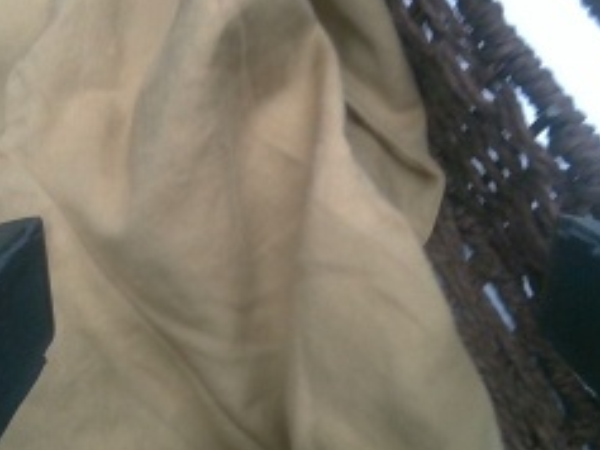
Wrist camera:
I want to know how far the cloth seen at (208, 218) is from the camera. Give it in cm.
13.0 cm.
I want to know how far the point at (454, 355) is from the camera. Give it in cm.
11.0 cm.
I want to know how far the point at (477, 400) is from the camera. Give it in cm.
10.8 cm.
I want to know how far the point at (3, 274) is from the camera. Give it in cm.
7.4 cm.
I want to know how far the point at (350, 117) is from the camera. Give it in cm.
19.0 cm.
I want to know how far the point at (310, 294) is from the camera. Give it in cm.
11.7 cm.
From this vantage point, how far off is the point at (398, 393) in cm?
10.6 cm.
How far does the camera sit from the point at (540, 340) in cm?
18.1 cm.
